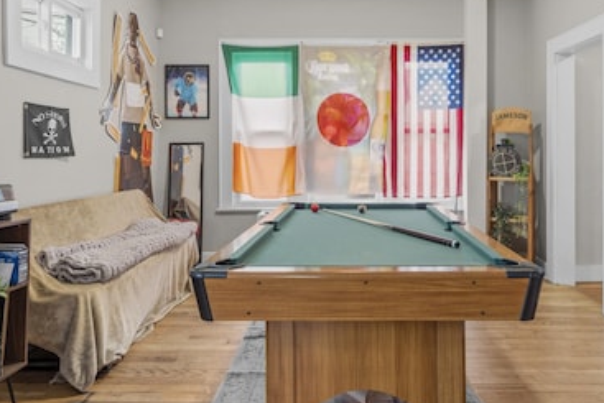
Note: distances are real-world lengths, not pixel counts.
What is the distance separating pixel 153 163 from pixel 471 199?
3032 mm

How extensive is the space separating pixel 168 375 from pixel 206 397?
34 cm

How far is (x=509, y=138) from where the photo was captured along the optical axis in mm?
4320

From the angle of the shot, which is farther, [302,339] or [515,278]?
[302,339]

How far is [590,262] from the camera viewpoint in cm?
414

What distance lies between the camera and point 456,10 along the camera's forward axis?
4.42m

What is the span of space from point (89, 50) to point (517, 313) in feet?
11.0

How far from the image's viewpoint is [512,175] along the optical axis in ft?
13.4

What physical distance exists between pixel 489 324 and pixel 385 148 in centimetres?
201

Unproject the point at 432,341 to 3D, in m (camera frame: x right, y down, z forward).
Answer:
(0.48, 0.50, 1.77)

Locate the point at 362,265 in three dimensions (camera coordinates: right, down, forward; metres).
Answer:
(0.20, 0.20, 1.58)

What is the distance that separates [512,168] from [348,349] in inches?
118

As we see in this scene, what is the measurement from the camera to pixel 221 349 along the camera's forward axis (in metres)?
2.93

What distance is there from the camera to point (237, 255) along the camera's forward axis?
5.56ft

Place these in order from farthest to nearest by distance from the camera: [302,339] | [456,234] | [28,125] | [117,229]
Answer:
[117,229] > [28,125] > [456,234] > [302,339]

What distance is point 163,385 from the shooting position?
2.53 m

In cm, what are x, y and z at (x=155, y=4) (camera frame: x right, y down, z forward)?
(-138, -190, 462)

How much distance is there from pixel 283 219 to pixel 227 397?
0.90 metres

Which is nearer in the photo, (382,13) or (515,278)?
(515,278)

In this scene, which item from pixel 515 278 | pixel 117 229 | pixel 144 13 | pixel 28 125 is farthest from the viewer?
pixel 144 13

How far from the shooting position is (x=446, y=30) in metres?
4.45

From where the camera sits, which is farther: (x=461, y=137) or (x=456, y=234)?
(x=461, y=137)

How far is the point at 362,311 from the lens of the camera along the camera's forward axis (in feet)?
4.80
